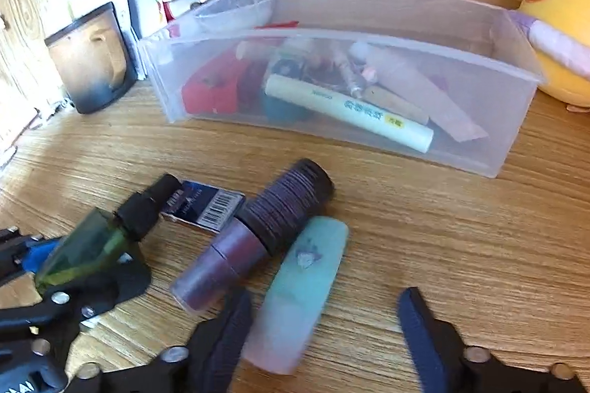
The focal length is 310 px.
Q1. Estimate the camera's range to the dark blue barcode box. (Unit: mm) Just the number.
A1. 161

Q2. How far is it from the dark blue barcode box at (206, 203) over to the purple bottle at (254, 235), in mm? Just the number.
A2. 51

Q3. Would you mind estimating how wide the pale teal tube is, in mm? Just the number.
A3. 24

Q4. Along the viewing direction, how far away is the pale teal tube, in mm? Just the number.
A4. 119

